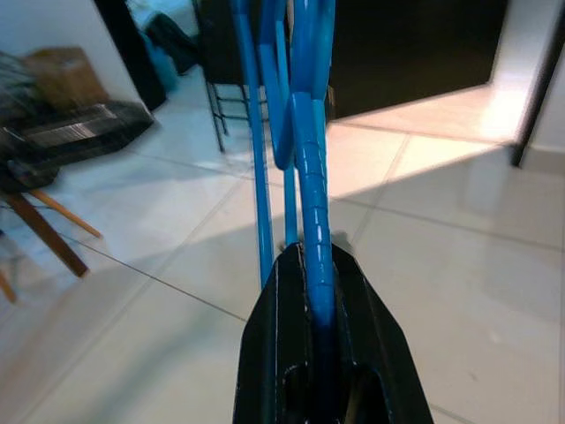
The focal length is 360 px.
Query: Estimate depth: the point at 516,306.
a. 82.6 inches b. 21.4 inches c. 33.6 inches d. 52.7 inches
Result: c. 33.6 inches
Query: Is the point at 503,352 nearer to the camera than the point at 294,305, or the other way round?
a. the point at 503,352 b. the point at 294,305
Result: b. the point at 294,305
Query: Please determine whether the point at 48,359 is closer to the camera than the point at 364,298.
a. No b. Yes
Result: a. No
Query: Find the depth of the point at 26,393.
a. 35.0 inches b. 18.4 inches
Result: a. 35.0 inches
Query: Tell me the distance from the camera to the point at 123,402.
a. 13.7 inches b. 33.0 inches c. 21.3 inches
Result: b. 33.0 inches
